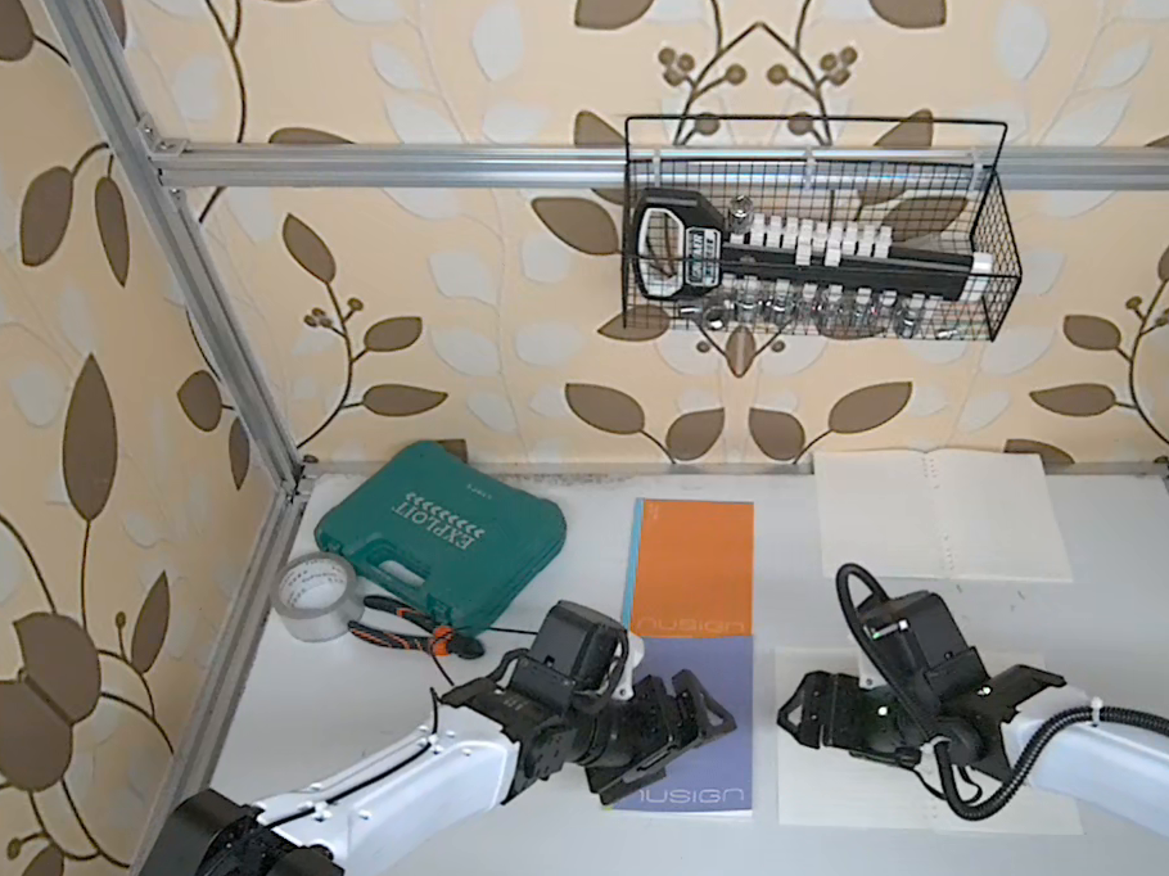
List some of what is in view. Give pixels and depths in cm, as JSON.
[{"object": "green plastic tool case", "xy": [425, 529], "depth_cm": 110.6}, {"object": "clear tape roll", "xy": [319, 595], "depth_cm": 110.3}]
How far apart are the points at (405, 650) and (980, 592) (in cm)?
66.2
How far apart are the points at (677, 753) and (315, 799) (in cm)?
33.3
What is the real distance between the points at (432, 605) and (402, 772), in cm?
51.2
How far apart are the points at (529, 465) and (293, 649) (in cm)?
38.6
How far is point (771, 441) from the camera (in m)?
1.237
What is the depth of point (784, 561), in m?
1.132
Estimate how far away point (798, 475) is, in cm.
124.5
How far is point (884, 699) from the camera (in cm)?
79.0
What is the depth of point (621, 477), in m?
1.230
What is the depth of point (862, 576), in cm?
81.2
